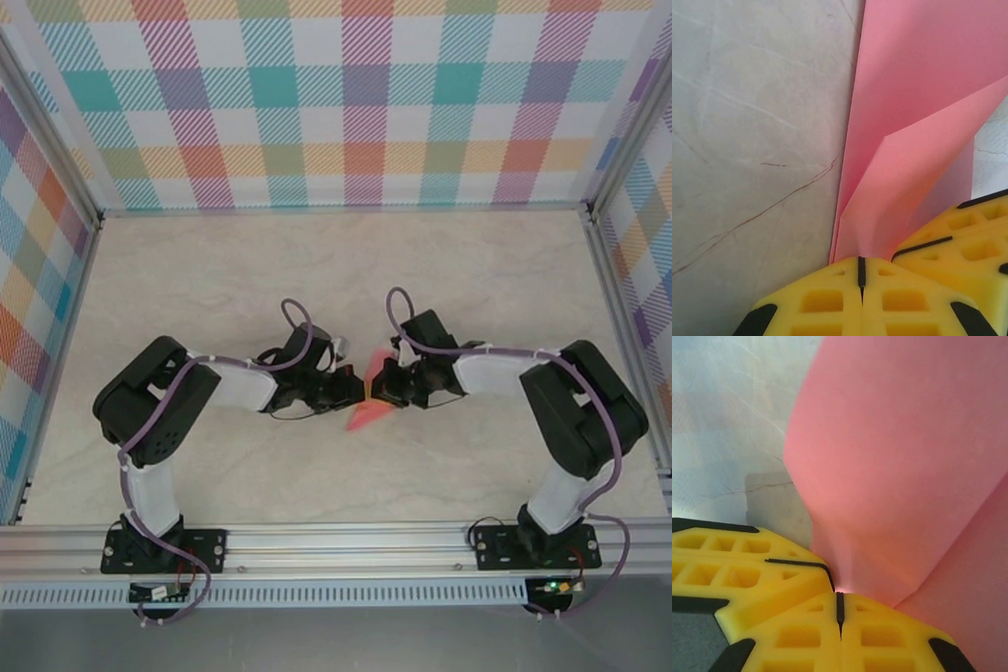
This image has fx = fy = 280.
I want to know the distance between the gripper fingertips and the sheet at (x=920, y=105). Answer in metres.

~0.062 m

